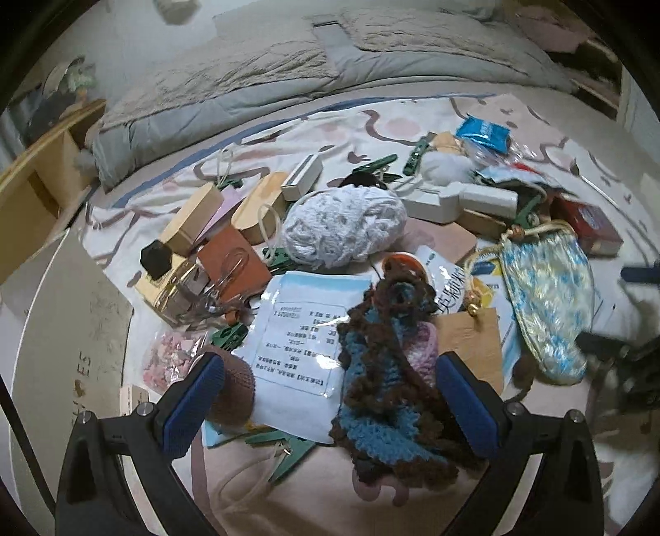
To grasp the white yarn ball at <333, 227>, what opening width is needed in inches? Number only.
1.9
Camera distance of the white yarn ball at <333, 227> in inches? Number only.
5.8
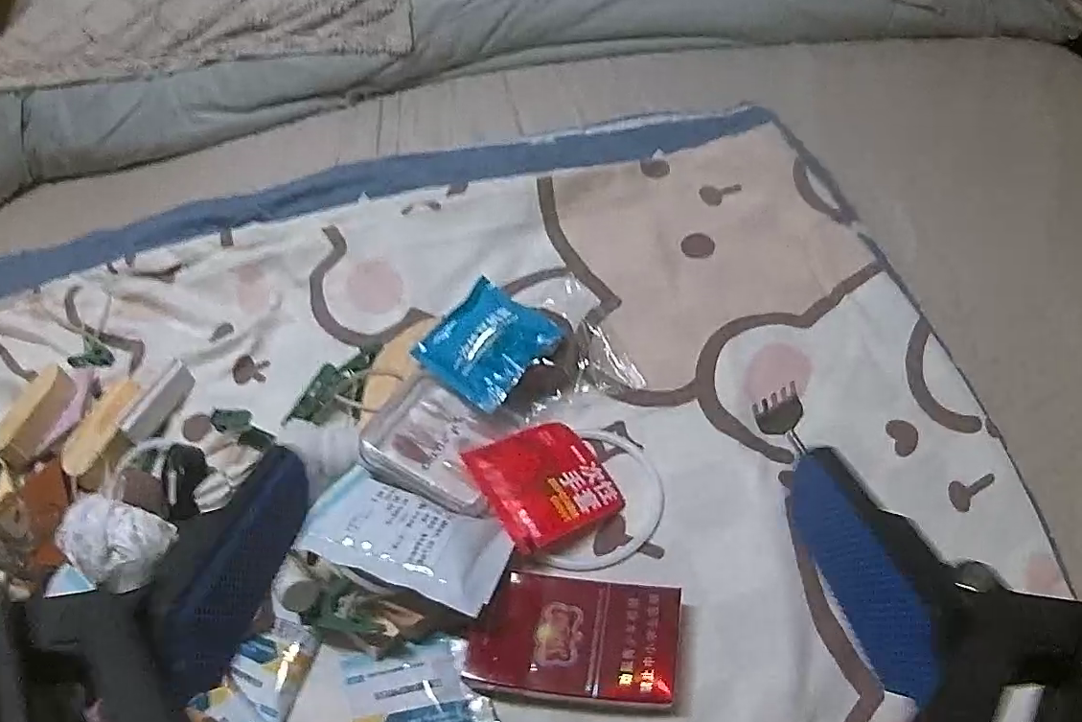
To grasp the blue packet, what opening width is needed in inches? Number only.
2.5
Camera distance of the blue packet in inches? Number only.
12.7
